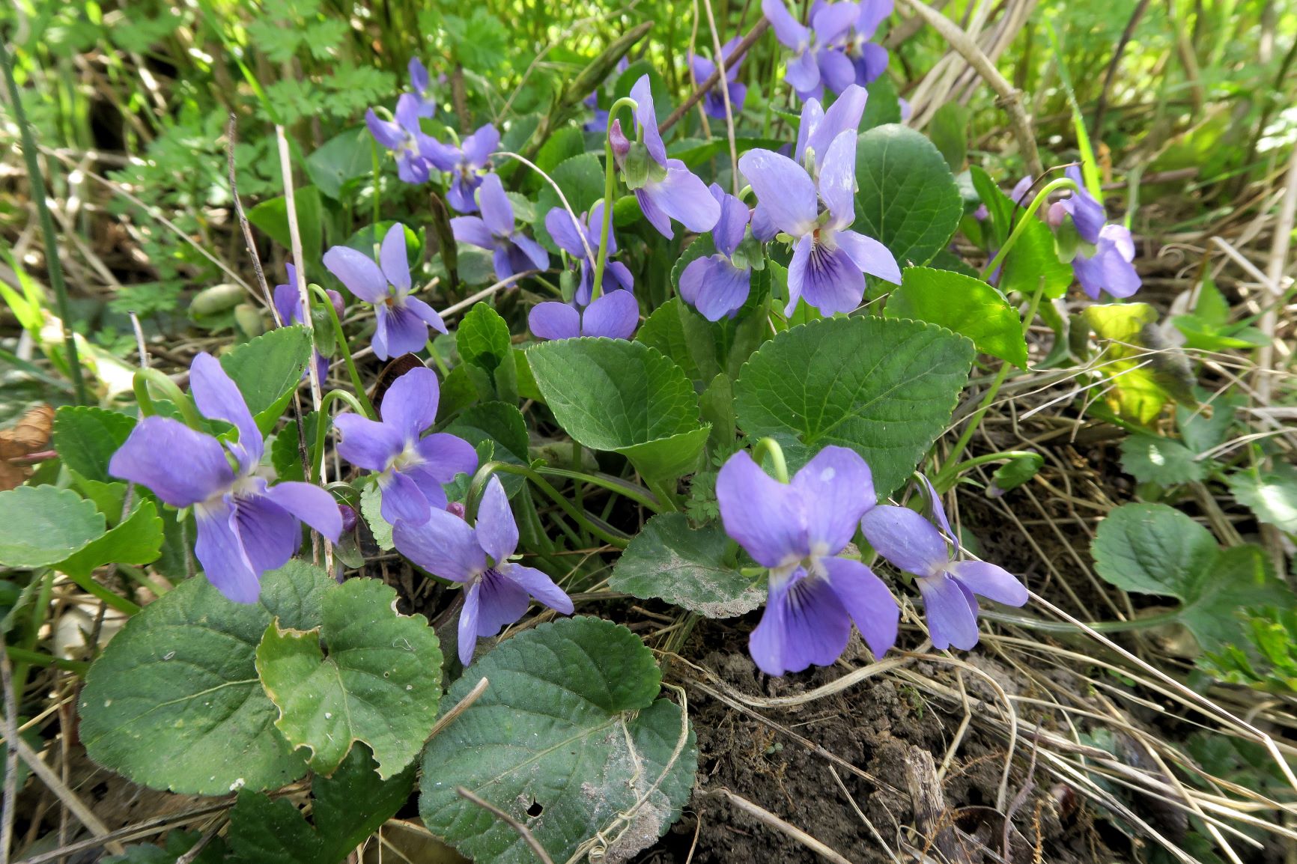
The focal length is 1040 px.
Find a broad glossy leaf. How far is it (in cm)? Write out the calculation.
Location: (198, 688)
Opposite edges: (122, 773), (309, 566)
Apparent size = √((309 − 122)² + (773 − 566)²) = 279 px
Physical size ≈ 2.8 cm
Depth = focal length × physical size ÷ apparent size = 1040 × 2.8 ÷ 279 = 10.4 cm
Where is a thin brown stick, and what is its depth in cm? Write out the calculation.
Location: (715, 74)
Opposite edges: (660, 131), (768, 21)
Apparent size = √((768 − 660)² + (131 − 21)²) = 154 px
Physical size ≈ 2.4 cm
Depth = focal length × physical size ÷ apparent size = 1040 × 2.4 ÷ 154 = 16.2 cm
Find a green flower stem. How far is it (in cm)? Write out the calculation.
Location: (985, 406)
Opposite edges: (938, 492), (1045, 281)
Apparent size = √((1045 − 938)² + (492 − 281)²) = 237 px
Physical size ≈ 3.1 cm
Depth = focal length × physical size ÷ apparent size = 1040 × 3.1 ÷ 237 = 13.6 cm
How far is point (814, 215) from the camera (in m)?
0.110
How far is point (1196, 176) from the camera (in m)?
0.212
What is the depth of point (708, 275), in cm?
12.0
